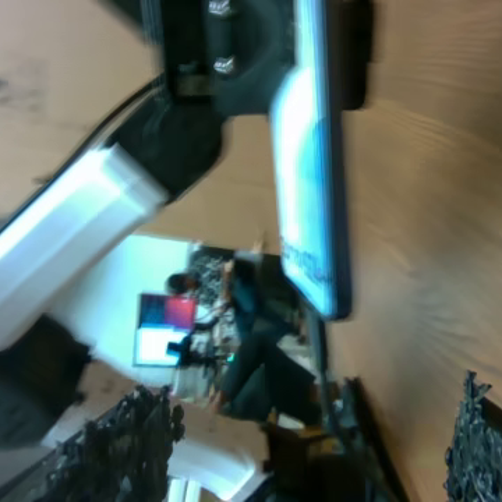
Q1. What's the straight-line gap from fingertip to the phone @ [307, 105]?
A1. 7.4 cm.

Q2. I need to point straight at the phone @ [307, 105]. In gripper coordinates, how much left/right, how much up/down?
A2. 0.3 cm left; 5.6 cm up.

